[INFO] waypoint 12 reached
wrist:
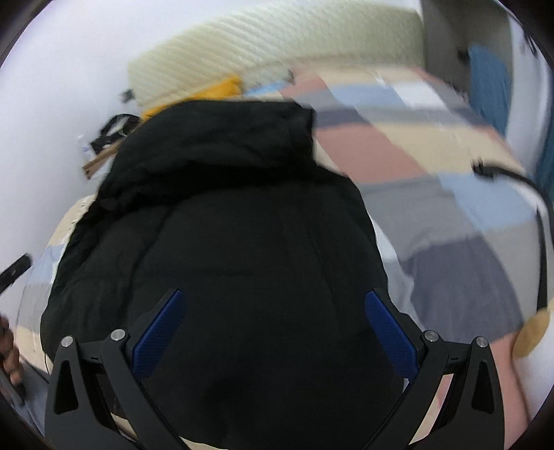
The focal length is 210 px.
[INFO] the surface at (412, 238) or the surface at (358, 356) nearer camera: surface at (358, 356)
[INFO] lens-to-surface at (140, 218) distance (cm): 31.6
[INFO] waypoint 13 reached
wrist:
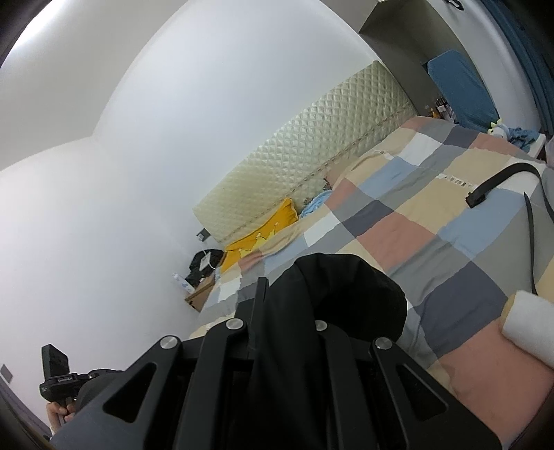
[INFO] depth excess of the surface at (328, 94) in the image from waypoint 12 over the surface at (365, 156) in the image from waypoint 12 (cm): 26.0
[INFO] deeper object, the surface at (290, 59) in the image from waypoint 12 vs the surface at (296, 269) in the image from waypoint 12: surface at (290, 59) in the image from waypoint 12
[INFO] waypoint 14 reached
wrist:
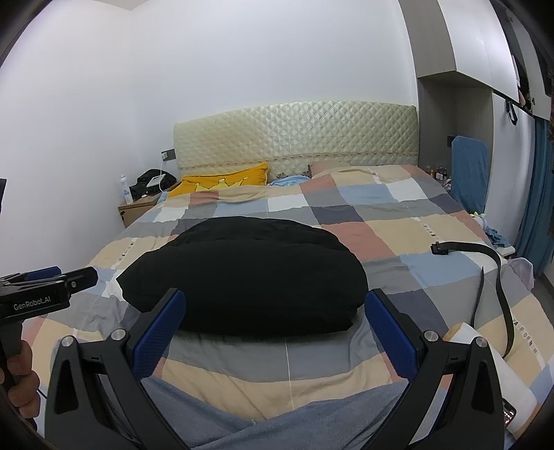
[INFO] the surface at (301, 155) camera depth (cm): 132.9
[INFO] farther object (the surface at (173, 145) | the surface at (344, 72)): surface at (173, 145)
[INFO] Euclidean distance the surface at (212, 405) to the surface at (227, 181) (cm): 113.5
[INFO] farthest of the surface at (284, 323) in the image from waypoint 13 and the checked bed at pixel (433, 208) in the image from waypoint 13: checked bed at pixel (433, 208) in the image from waypoint 13
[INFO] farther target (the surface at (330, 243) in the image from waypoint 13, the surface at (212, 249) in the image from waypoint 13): surface at (212, 249) in the image from waypoint 13
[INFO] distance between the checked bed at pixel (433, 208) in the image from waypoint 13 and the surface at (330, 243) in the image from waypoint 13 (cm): 42.2
